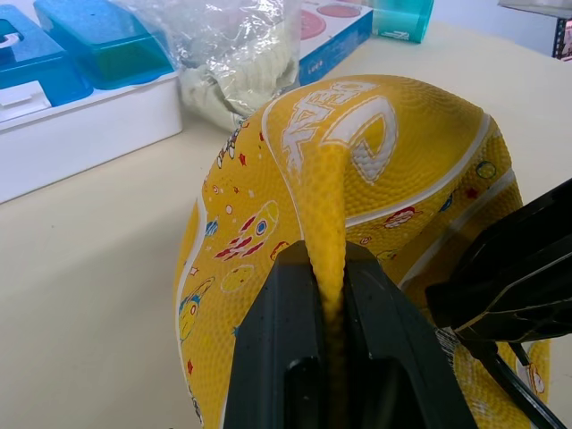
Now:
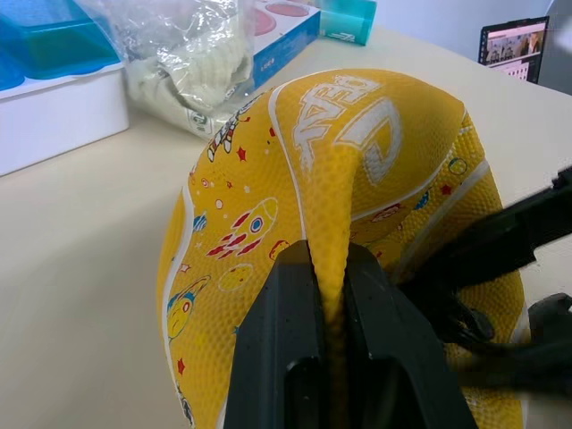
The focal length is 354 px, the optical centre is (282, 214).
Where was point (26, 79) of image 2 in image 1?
[94, 89]
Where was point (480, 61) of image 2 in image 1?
[555, 54]
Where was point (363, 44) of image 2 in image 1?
[418, 41]
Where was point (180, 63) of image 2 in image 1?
[227, 71]
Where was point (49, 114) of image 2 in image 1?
[112, 120]
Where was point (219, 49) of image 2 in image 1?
[264, 55]
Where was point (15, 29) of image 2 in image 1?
[88, 47]
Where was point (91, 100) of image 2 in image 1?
[148, 106]
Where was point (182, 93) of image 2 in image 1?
[229, 98]
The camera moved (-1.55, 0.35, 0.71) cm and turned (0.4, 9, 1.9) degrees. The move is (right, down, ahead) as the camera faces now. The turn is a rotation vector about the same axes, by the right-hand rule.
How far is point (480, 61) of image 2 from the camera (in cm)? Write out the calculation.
Same point in image 1: (555, 54)
Lens distortion: too large to triangulate
Depth by eye: about 72.2 cm
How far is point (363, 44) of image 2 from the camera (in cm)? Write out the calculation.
Same point in image 1: (418, 41)
Lens distortion: small
Corrected for the turn = (418, 41) rotated by (-0.4, -9, -1.9) degrees = (352, 48)
Disparity in x = 352 - 363 = -11 px
Pixels from centre = 352 - 282 = 70 px
Depth = (focal length * move right - pixels from centre * move ahead) / disparity = (354 * (-1.55) - 70 * 0.71) / (-11) = (-548.7 - 49.7) / (-11) = -598.4 / (-11) = 54.4 cm
